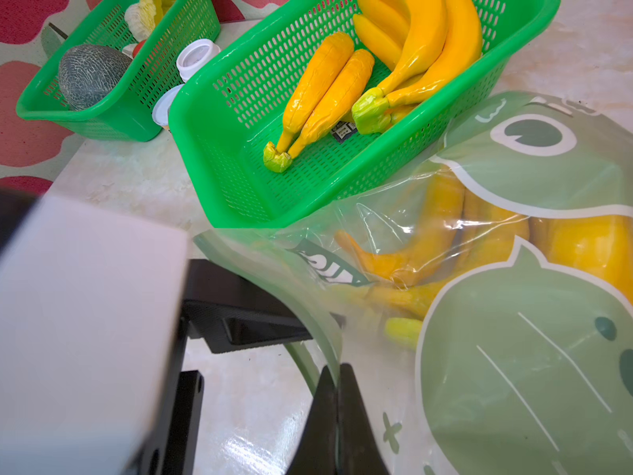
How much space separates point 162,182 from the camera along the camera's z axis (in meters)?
0.443

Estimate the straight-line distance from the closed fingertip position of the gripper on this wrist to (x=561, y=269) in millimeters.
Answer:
125

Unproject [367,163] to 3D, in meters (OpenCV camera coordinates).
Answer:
(0.042, -0.057, 0.217)

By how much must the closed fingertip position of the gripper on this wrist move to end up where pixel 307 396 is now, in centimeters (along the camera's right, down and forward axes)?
(-1.4, 8.8, 15.3)

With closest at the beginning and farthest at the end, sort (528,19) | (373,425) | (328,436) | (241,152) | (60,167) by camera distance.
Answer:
(328,436), (373,425), (528,19), (241,152), (60,167)

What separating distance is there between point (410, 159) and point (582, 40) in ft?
0.870

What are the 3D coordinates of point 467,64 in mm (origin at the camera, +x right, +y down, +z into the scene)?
(140, -149, 235)

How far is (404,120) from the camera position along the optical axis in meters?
0.217

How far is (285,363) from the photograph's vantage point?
26.7 cm

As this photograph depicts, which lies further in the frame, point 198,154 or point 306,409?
point 198,154

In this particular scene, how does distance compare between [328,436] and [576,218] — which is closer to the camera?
[328,436]

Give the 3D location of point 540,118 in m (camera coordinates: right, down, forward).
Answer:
(0.152, -0.075, 0.171)

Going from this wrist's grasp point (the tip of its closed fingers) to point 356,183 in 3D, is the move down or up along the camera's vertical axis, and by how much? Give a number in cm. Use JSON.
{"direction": "up", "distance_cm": 9.4}

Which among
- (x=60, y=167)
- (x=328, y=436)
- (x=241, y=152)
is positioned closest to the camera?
(x=328, y=436)

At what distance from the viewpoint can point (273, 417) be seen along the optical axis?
0.251m

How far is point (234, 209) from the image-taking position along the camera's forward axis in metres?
0.266

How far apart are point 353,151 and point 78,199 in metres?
0.504

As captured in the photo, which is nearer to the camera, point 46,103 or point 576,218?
point 576,218

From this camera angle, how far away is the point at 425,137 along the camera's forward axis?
0.261 m

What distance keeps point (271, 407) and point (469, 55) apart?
35.8cm

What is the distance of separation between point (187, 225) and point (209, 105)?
0.154m

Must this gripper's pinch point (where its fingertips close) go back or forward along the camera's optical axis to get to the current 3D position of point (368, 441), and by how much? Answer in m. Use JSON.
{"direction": "back", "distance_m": 0.033}

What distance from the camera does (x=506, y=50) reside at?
213 mm

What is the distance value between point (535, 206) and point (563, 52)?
0.305 meters

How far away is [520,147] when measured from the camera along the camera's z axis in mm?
162

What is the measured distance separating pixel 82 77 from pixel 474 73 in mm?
535

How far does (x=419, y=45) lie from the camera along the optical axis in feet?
0.804
